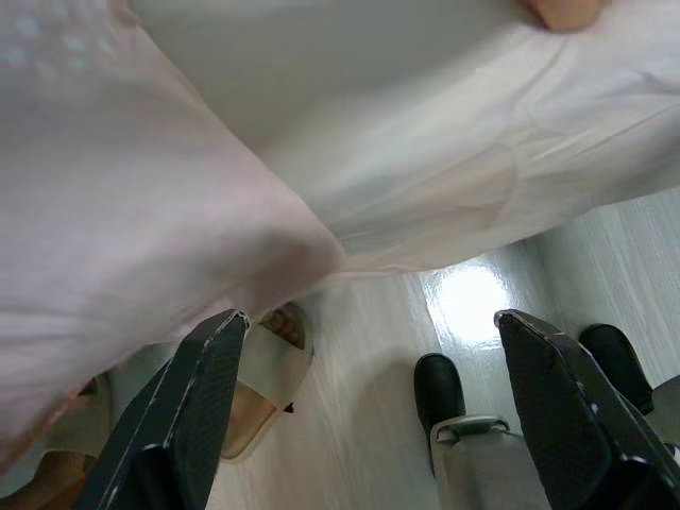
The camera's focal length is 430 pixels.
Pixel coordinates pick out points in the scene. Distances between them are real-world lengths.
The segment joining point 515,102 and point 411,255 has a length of 148 millimeters.
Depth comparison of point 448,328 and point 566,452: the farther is point 448,328.
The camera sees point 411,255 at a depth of 355 millimeters.
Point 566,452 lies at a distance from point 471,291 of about 591 millimeters.
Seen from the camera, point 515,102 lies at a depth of 241 millimeters.
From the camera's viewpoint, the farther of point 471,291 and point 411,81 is point 471,291.
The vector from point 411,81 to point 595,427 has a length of 211 millimeters.
